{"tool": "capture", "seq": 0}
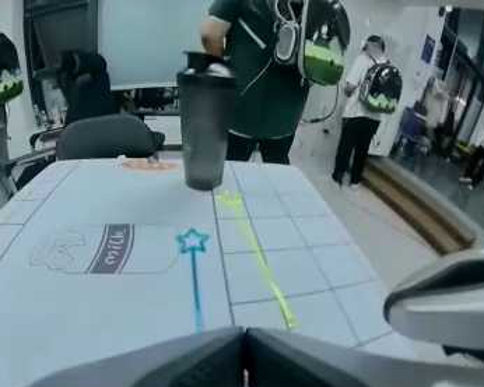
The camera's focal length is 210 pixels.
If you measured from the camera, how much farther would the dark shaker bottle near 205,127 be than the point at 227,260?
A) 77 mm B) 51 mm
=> A
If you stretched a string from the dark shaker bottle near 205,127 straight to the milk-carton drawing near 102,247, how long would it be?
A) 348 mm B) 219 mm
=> B
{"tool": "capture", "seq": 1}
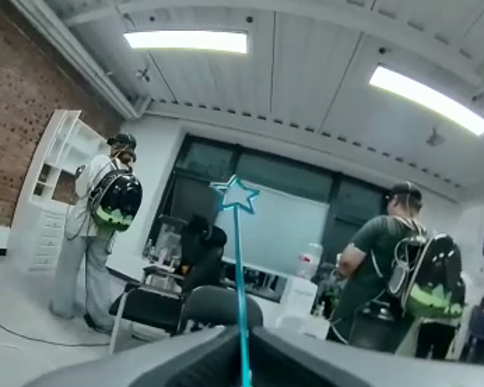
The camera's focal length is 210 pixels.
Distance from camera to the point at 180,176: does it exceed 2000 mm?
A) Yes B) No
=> A
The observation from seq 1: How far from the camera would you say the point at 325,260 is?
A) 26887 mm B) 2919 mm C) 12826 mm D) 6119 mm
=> B
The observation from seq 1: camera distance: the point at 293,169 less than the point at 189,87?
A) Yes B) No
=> B
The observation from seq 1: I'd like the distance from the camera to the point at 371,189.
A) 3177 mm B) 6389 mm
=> A
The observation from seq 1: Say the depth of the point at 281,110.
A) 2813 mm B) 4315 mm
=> A
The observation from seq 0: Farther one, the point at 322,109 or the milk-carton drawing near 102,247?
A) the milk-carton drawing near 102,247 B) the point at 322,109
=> B
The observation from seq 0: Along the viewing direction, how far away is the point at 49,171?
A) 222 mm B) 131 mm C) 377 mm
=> C
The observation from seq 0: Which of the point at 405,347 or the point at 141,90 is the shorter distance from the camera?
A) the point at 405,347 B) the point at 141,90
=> A
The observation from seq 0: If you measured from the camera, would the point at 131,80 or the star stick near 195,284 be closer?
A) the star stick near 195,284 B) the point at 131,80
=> A
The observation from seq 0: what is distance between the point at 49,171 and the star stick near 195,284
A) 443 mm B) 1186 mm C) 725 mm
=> A
